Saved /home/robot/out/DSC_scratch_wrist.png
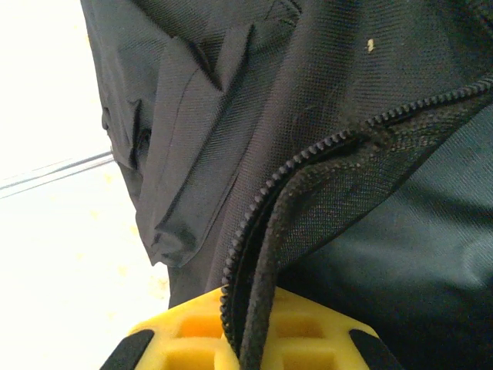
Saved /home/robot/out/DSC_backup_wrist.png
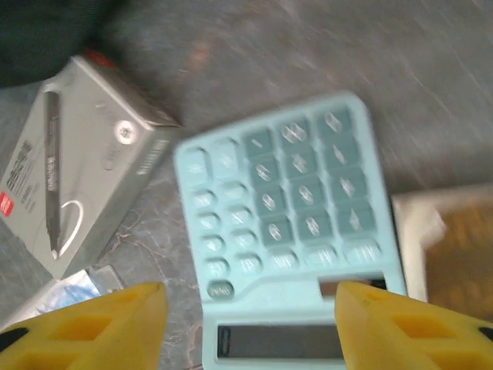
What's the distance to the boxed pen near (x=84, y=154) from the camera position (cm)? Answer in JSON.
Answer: {"result_cm": 19.3}
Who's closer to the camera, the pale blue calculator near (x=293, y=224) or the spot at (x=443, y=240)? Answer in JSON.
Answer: {"result": "spot at (x=443, y=240)"}
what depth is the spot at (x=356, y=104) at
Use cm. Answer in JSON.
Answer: {"result_cm": 14.9}
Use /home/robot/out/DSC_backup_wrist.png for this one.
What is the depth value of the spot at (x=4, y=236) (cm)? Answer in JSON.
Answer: {"result_cm": 29.7}
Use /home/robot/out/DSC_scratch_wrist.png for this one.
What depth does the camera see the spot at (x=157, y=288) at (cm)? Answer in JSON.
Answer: {"result_cm": 68.1}
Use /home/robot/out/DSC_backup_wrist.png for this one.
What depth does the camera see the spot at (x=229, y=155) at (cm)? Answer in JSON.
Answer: {"result_cm": 17.7}
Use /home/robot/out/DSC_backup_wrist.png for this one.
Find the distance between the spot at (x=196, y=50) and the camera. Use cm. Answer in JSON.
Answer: {"result_cm": 19.1}
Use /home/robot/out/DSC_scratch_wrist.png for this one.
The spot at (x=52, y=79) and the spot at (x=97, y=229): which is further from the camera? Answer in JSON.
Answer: {"result": "spot at (x=97, y=229)"}
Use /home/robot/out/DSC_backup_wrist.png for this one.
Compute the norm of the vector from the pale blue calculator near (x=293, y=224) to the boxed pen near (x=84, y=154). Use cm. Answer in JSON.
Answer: {"result_cm": 13.9}
